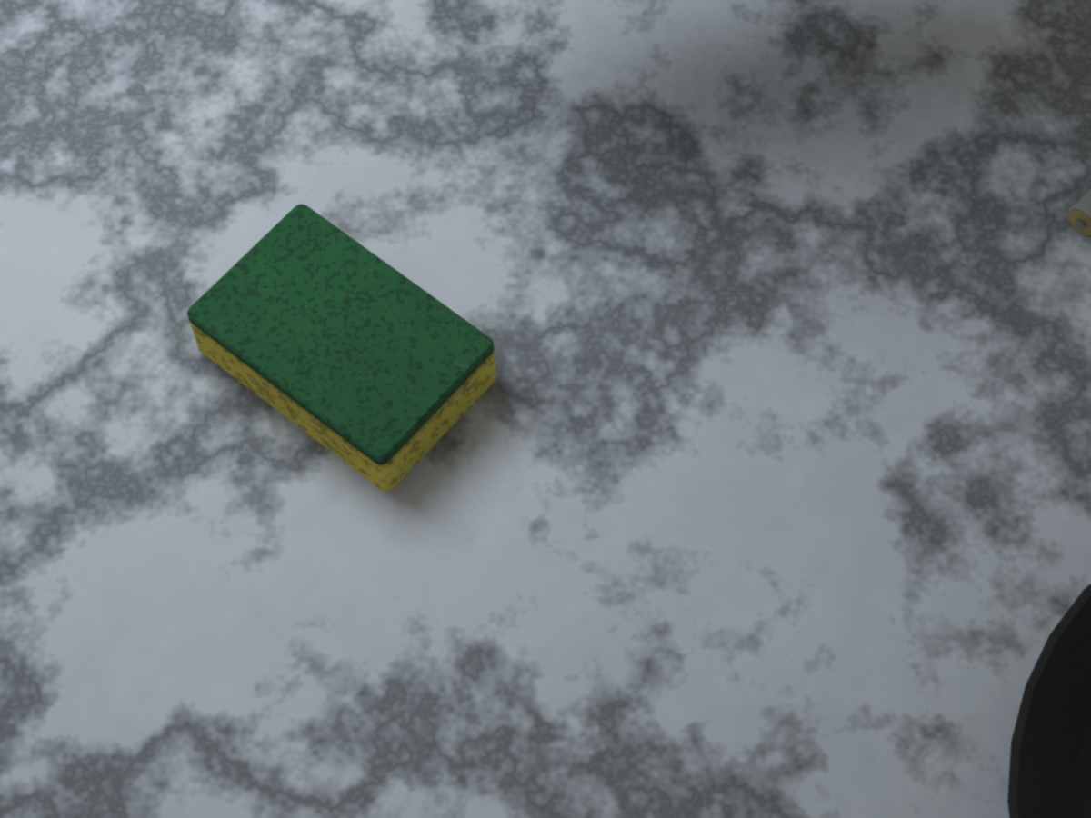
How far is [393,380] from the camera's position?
823 mm

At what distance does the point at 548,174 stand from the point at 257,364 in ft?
0.505

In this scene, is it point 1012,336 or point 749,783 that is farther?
point 1012,336

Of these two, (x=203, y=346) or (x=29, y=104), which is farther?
(x=29, y=104)

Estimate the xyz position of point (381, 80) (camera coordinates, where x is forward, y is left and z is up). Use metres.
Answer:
(0.923, 0.069, 0.138)

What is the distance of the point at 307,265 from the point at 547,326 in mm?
97

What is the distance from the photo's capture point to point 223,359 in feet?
2.782

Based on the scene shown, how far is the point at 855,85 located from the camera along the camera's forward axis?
91.7cm

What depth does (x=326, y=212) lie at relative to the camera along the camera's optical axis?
893 millimetres

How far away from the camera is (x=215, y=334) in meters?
0.833

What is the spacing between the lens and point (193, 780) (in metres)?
0.782

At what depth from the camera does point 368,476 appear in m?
0.830

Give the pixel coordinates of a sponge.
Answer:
[344,345]

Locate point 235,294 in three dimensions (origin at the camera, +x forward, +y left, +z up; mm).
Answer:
(842, 119, 44)

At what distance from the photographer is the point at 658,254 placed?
881 mm

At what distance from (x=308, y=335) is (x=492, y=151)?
0.416 ft

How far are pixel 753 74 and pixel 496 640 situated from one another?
27.4 centimetres

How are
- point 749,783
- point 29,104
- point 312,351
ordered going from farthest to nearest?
point 29,104 > point 312,351 > point 749,783
